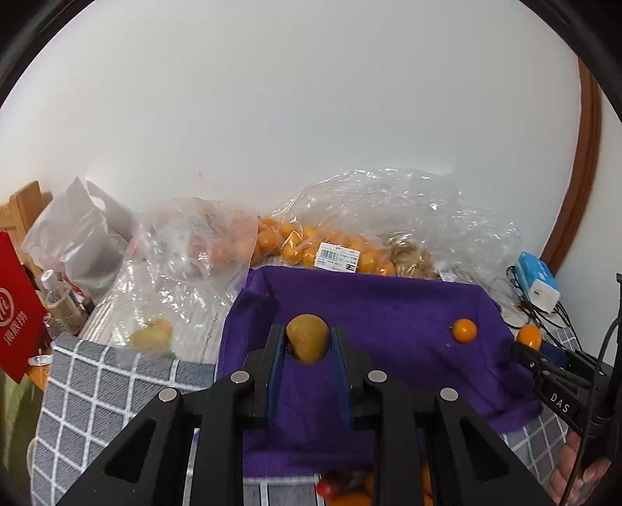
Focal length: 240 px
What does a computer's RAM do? Temporarily stores data in use
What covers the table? The table is covered with a gray and white checked cloth.
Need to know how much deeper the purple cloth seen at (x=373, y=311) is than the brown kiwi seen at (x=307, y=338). About 16.8 cm
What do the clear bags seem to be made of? They seem to be made of thin, transparent plastic.
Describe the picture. A black gripper reaches toward a round brown item on a purple cloth, with small orange fruits and plastic bags of produce around it on a table against a white wall.
